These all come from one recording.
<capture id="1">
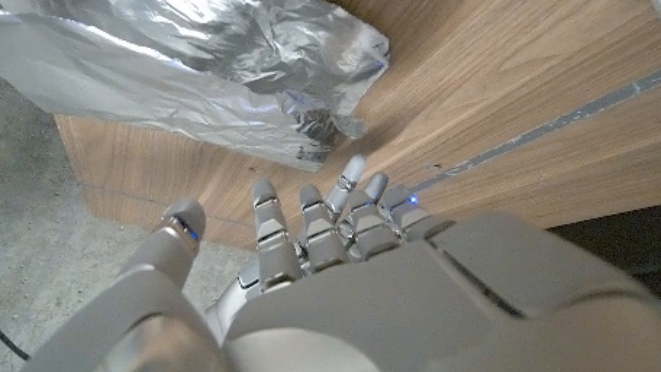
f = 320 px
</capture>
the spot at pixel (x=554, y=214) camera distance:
52.4 cm
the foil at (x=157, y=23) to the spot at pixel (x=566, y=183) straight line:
48.2 cm
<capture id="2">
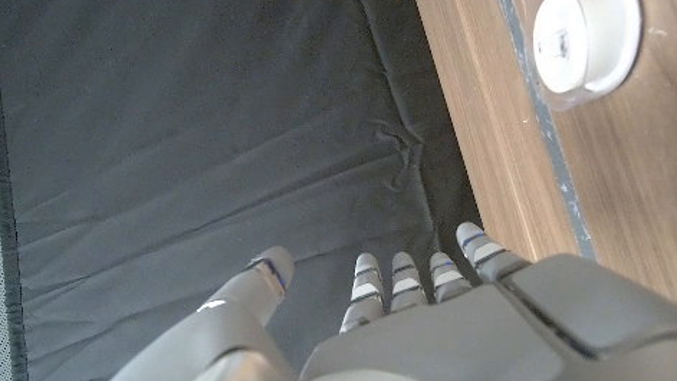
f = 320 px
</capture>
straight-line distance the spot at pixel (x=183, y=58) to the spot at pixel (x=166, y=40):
5.1 cm
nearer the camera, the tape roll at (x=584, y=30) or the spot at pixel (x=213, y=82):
The tape roll at (x=584, y=30)
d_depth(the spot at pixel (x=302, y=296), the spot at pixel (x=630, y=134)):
34.3 cm
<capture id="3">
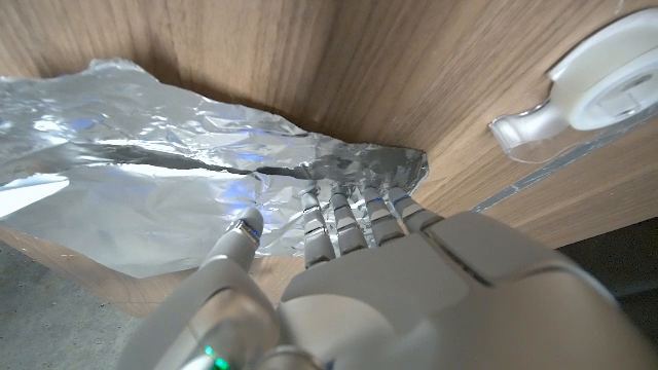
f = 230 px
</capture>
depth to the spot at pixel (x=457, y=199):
21.7 cm
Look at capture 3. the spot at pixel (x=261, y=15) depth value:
10.0 cm
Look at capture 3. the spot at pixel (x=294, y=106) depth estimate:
13.3 cm
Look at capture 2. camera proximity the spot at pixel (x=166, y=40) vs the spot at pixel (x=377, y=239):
The spot at pixel (x=377, y=239)
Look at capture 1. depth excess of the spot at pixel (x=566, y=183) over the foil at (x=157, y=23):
20.1 cm
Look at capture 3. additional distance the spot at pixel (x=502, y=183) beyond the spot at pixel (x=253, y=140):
6.6 cm
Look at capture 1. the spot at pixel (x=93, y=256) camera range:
78.1 cm
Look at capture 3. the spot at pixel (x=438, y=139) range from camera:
15.8 cm
